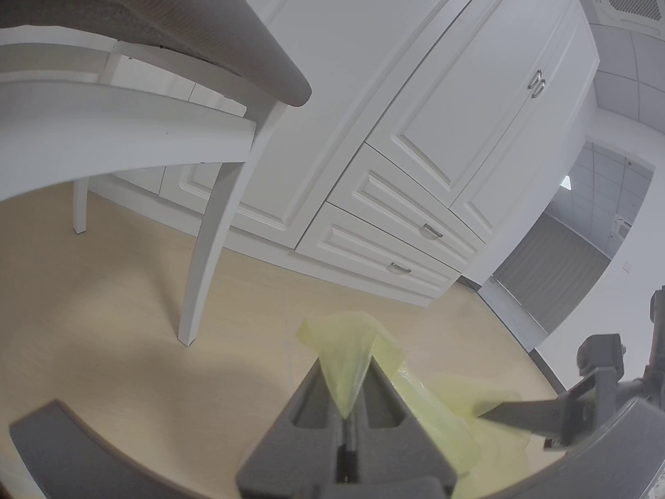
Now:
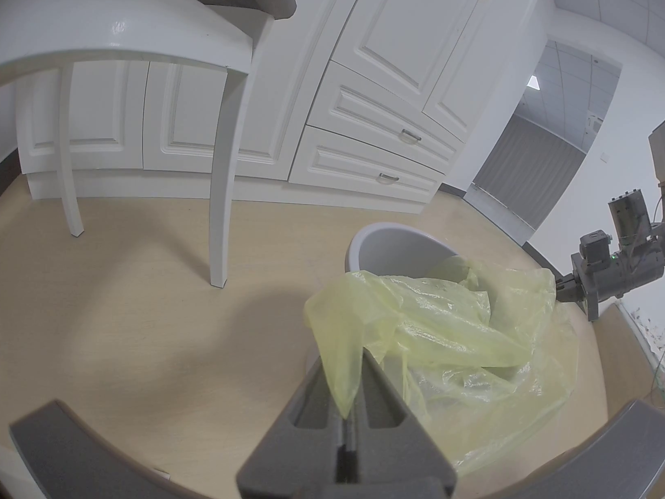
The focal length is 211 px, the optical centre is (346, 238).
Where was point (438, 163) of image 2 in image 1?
[455, 261]
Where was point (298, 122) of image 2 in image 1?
[318, 197]
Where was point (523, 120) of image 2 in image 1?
[550, 219]
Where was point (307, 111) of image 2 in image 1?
[330, 189]
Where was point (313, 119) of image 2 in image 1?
[334, 197]
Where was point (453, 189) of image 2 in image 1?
[469, 281]
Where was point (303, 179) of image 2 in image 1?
[311, 252]
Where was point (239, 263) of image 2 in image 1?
[215, 325]
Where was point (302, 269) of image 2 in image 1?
[276, 351]
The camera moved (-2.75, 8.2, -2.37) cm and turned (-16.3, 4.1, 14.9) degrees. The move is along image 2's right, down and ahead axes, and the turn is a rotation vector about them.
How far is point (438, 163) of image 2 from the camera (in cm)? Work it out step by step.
In image 1: (455, 261)
Lens distortion: too large to triangulate
Depth: about 91.0 cm
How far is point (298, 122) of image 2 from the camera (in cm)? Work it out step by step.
In image 1: (318, 197)
Lens distortion: too large to triangulate
Depth: about 51.4 cm
